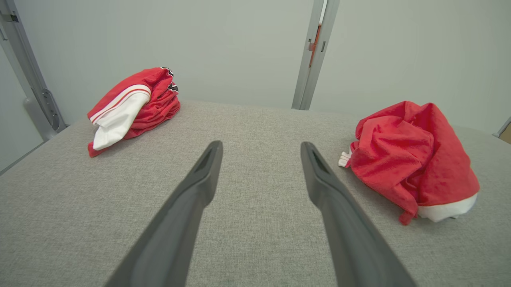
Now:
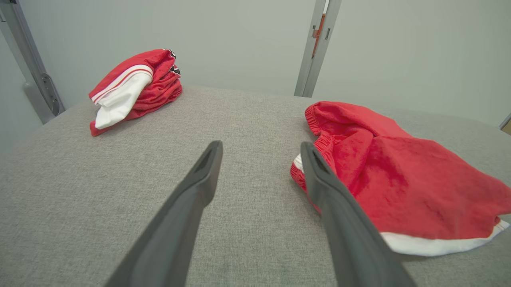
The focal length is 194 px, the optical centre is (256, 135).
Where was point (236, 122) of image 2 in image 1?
[233, 139]
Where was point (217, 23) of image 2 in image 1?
[214, 38]
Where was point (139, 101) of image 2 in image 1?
[136, 120]
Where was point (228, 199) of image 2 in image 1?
[224, 221]
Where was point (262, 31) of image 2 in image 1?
[259, 45]
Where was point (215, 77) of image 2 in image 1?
[214, 90]
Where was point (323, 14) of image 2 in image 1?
[319, 24]
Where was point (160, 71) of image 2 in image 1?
[158, 90]
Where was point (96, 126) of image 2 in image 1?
[94, 147]
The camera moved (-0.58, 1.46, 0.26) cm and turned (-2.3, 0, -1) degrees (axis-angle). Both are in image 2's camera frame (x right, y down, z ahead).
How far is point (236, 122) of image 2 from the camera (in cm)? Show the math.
In image 1: (233, 139)
Lens distortion: small
Without the rotation = (233, 139) rotated by (2.3, 0, 1) degrees = (233, 131)
Shift in y = 131 - 122 = 9 px, too small to triangulate
Depth ≈ 32.2 cm
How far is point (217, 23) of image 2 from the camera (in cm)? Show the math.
In image 1: (214, 38)
Lens distortion: small
Without the rotation = (214, 38) rotated by (2.3, 0, 1) degrees = (215, 27)
Shift in y = 27 - 23 = 4 px, too small to triangulate
Depth ≈ 63.7 cm
